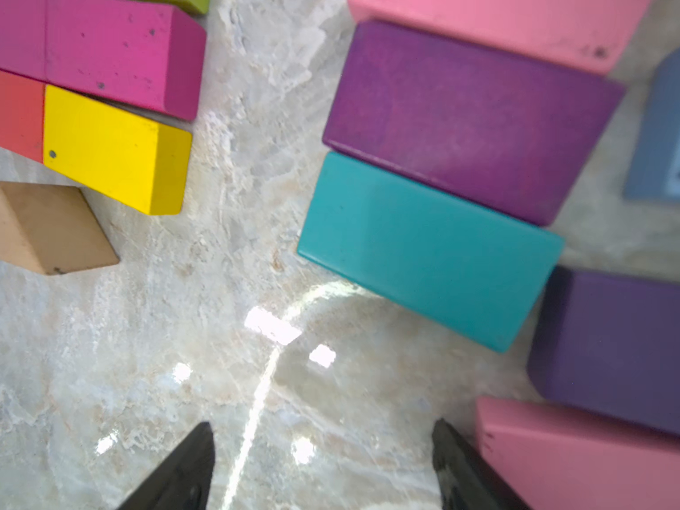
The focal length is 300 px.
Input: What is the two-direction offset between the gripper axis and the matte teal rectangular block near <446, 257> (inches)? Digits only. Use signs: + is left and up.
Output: [-1, 2]
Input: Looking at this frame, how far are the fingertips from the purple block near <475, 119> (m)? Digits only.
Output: 0.09
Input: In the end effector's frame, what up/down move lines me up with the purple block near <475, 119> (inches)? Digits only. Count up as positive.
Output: 3
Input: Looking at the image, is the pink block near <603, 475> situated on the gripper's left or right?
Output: right
